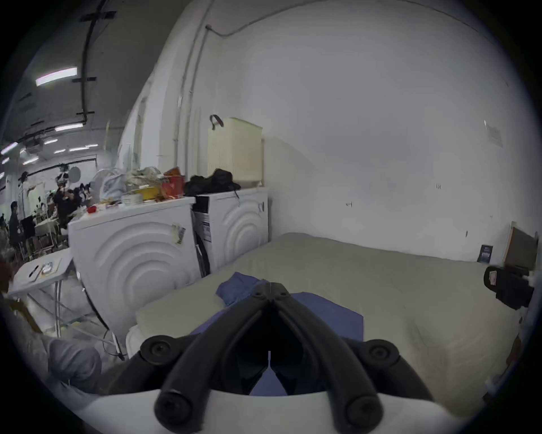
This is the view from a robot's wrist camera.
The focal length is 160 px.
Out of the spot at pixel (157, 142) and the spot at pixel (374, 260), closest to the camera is the spot at pixel (374, 260).
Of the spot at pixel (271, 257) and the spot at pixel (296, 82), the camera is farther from the spot at pixel (296, 82).
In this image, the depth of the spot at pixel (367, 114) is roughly 800 mm.
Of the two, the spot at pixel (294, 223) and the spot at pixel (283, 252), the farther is the spot at pixel (294, 223).
